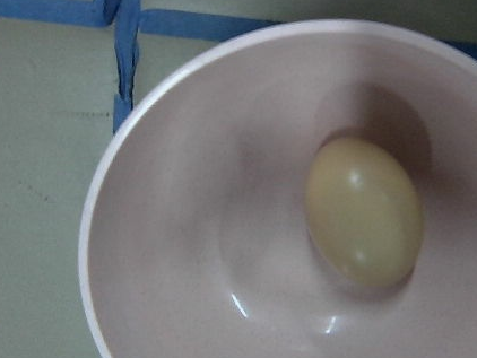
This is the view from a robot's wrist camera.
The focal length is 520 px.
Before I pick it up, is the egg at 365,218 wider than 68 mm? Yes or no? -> no
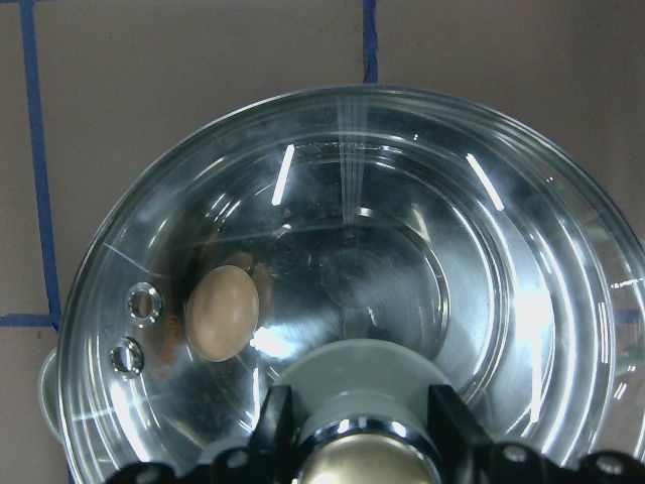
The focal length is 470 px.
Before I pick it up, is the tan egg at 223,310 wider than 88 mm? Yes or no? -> no
